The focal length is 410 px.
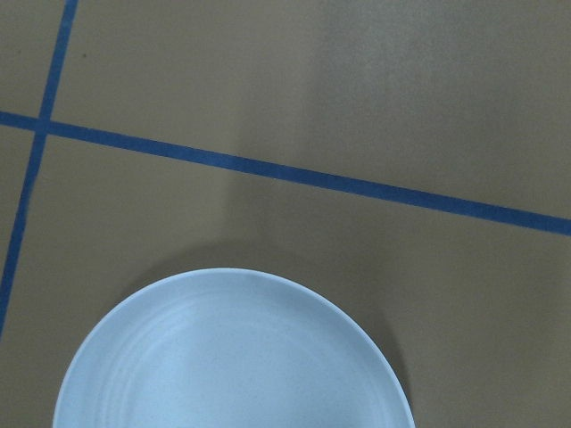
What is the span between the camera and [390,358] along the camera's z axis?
0.881ft

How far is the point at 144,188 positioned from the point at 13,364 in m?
0.161

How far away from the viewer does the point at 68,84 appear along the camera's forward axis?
0.300m

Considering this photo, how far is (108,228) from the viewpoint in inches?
11.54

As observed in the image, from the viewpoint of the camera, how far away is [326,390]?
0.267 meters

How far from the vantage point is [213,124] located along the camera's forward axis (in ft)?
0.939

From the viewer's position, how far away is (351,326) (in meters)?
0.249

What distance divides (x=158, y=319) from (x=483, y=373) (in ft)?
0.699

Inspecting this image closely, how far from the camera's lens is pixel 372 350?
0.246 m

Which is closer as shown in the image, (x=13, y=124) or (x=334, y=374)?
(x=334, y=374)

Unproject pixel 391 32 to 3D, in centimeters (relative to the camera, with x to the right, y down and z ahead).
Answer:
(7.0, -12.0, 27.4)

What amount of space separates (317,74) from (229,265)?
143mm

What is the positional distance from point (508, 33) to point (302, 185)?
16.5 centimetres

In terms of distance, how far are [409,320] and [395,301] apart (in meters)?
0.015

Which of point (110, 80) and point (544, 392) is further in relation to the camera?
point (110, 80)

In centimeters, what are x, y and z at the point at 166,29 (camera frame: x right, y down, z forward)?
(-8.5, -13.0, 29.2)

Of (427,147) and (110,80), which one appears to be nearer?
(427,147)

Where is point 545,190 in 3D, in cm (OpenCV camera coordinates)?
(16.4, -1.4, 26.0)

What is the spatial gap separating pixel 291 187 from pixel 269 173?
1.8 centimetres

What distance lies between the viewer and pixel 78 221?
0.971 ft

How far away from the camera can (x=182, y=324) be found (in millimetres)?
277
